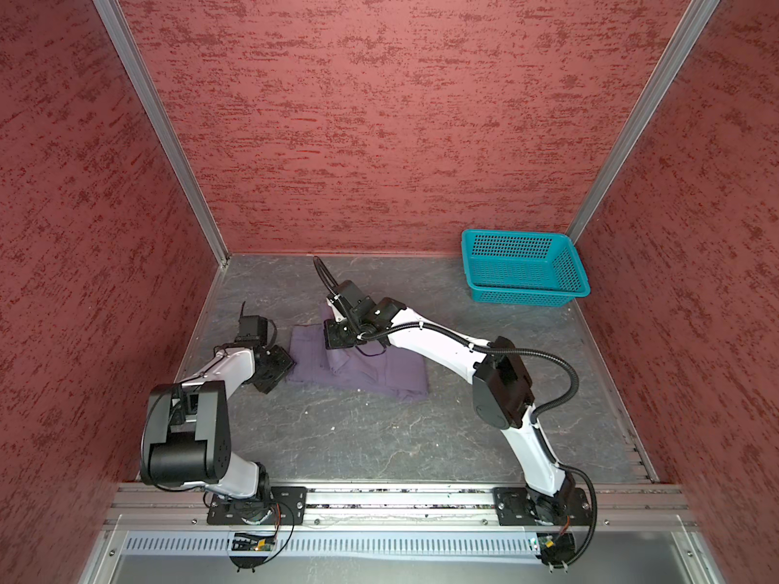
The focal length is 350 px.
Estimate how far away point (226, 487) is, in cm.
55.8
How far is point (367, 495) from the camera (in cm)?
77.8
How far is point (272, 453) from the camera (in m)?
0.829
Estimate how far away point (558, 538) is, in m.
0.726
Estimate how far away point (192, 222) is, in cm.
108.3
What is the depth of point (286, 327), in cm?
104.8
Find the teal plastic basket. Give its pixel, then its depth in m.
(501, 266), 1.209 m
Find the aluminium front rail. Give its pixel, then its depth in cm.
(185, 507), 76.7 cm
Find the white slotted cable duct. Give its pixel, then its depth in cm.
(132, 546), 71.0 cm
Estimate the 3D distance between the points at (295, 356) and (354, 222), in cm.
47.6
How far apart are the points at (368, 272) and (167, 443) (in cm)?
82.5
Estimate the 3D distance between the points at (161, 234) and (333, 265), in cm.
51.1
